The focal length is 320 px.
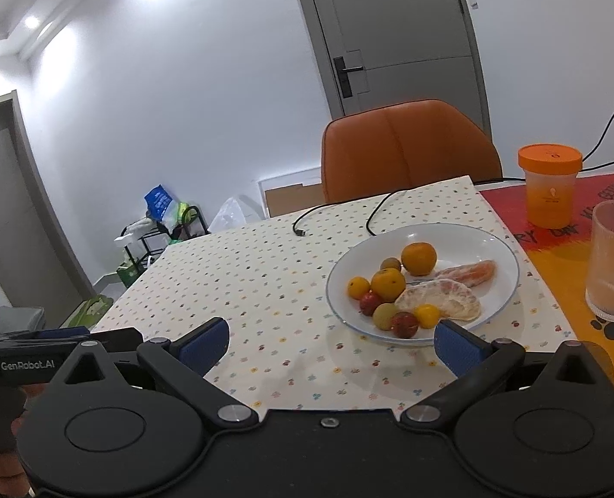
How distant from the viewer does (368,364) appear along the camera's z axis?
28.3 centimetres

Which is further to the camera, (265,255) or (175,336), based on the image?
(265,255)

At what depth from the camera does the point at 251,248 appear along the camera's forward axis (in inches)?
23.18

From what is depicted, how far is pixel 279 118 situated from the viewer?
1.728 meters

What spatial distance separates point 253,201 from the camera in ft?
6.564

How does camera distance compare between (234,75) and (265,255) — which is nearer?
(265,255)

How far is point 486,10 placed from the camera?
1.024m

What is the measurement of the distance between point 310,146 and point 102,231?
1897 mm

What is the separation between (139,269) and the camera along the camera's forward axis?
2207 mm

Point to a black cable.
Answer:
(376,210)

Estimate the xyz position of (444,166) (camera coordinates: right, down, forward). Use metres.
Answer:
(0.352, -0.213, 0.755)

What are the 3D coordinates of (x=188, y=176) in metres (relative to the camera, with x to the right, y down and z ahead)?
(-0.786, -0.475, 1.985)

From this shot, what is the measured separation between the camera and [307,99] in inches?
65.05

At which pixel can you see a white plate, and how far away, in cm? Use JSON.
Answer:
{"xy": [489, 240], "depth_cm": 33.2}

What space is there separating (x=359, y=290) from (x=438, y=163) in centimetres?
56.5

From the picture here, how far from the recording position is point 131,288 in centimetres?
59.0

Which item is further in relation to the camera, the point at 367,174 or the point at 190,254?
the point at 367,174

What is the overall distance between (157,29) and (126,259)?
5.335ft

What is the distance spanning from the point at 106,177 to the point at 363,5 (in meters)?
2.109

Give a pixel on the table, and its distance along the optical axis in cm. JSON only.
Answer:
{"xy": [243, 278], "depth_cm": 49.6}

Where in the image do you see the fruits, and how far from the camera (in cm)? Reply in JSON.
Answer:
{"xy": [390, 285], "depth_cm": 32.5}
